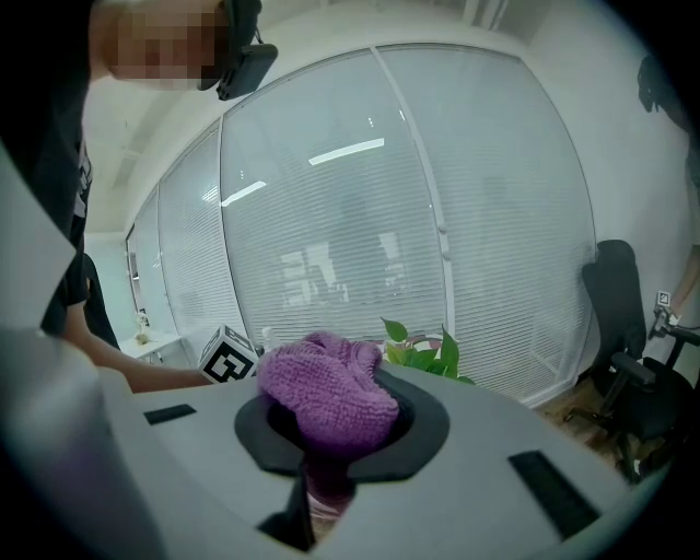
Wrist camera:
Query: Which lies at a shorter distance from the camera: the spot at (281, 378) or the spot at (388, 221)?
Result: spot at (281, 378)
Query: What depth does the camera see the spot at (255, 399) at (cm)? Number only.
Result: 6.0
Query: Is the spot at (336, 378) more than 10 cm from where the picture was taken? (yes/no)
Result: no
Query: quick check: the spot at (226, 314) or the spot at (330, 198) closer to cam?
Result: spot at (330, 198)
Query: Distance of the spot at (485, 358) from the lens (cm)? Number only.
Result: 61.6
